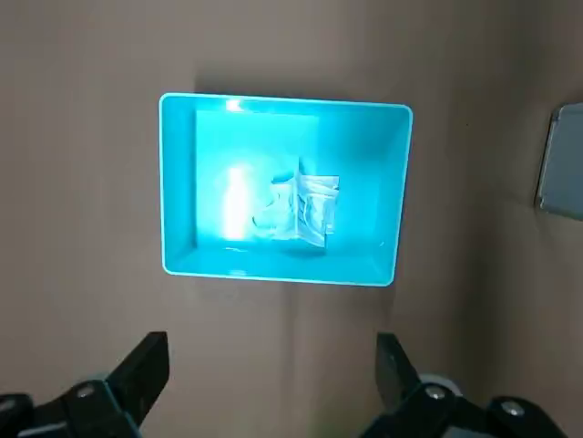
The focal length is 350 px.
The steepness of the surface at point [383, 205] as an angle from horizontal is 85°.
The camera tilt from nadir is 11°.
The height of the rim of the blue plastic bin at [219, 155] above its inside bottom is 0.10 metres.
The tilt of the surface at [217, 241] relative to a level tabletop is 1°.
